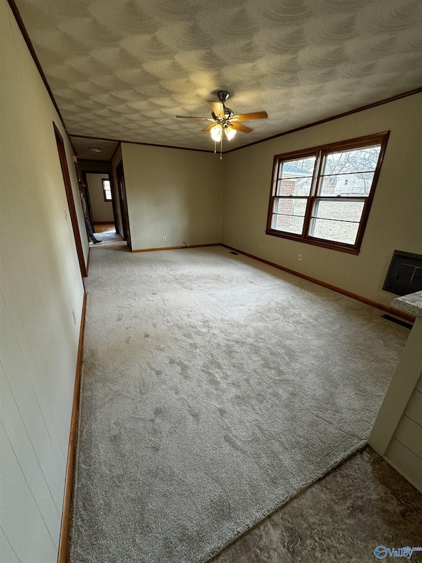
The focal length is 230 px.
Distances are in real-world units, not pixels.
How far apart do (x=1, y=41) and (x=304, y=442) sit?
105 inches

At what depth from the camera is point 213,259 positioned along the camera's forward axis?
5023mm

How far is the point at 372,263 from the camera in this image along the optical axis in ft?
9.82

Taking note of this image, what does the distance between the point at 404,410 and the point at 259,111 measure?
11.6 feet

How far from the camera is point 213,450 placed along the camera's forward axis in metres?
1.26

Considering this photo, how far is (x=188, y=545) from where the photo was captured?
35.8 inches

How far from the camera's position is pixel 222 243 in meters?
6.45

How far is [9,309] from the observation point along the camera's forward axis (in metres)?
0.76

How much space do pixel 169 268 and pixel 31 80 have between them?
118 inches

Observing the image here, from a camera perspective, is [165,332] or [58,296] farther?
[165,332]

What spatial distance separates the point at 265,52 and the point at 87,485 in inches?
122

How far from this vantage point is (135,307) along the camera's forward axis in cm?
285

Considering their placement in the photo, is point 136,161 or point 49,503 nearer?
point 49,503

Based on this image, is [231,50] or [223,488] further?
[231,50]

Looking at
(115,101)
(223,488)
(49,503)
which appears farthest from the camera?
(115,101)

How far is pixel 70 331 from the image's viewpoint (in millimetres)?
1773

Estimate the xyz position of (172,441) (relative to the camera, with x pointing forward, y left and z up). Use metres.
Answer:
(1.30, 0.22, -0.92)

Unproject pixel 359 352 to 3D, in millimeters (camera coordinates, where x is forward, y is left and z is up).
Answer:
(2102, -1382, -662)

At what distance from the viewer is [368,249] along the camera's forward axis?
3.02 meters

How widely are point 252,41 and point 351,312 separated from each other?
2.87 meters

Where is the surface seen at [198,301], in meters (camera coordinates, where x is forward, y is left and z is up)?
(3.04, 0.17, -0.27)

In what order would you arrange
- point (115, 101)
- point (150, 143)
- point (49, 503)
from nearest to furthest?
1. point (49, 503)
2. point (115, 101)
3. point (150, 143)

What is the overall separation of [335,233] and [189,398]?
3194mm
